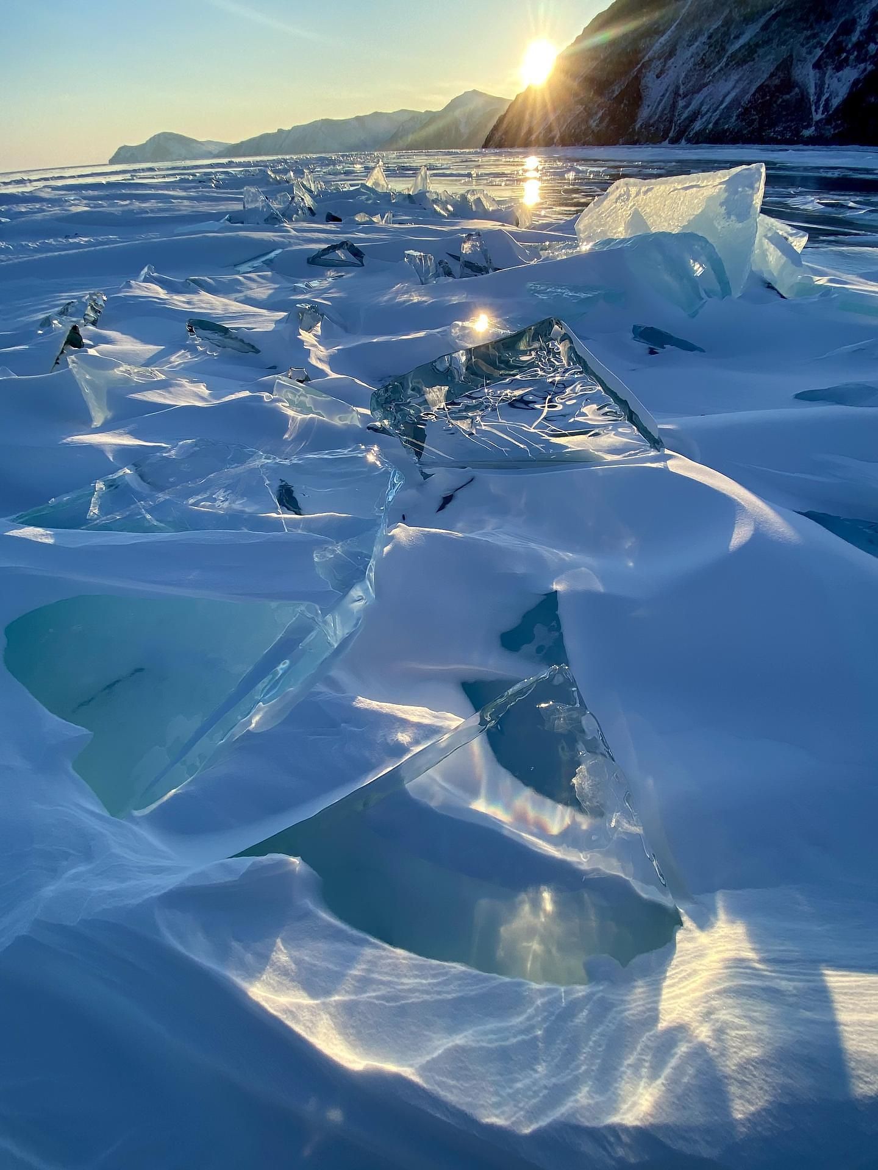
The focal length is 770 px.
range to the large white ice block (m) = 4.29
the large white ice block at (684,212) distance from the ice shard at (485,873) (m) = 4.07
